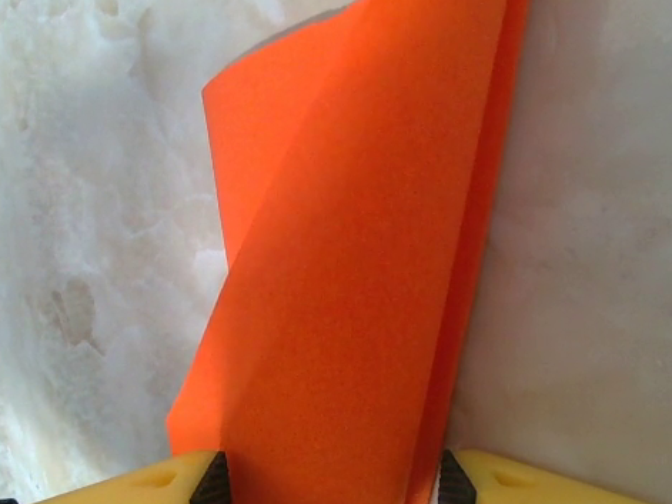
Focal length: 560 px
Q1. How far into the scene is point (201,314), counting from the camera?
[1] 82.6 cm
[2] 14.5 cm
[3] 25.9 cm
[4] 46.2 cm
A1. [2] 14.5 cm

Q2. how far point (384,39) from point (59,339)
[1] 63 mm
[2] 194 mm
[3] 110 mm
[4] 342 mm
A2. [2] 194 mm

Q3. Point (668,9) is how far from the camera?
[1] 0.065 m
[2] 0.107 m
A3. [1] 0.065 m

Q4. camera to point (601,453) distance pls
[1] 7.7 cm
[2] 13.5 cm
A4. [1] 7.7 cm

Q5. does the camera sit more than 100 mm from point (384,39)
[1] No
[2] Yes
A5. [1] No

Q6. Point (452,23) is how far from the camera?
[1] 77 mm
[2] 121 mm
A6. [1] 77 mm

